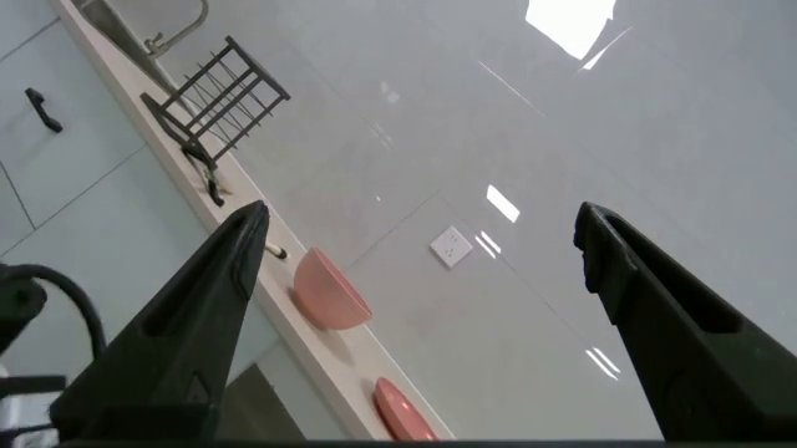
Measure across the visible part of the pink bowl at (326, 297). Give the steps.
Real size: about 11.9 cm
Endpoints: (297, 268), (354, 325)
Size in pixels = sqrt((354 - 297)^2 + (325 - 268)^2) = 81 px
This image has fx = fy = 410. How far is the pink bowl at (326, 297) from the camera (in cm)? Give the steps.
Distance = focal length * real size / size in pixels = 410 * 11.9 / 81 = 60.2 cm
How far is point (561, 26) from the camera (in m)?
1.263
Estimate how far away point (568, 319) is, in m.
1.004
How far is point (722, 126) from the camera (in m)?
1.088
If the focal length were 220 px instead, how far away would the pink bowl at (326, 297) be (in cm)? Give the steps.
Distance = focal length * real size / size in pixels = 220 * 11.9 / 81 = 32.3 cm
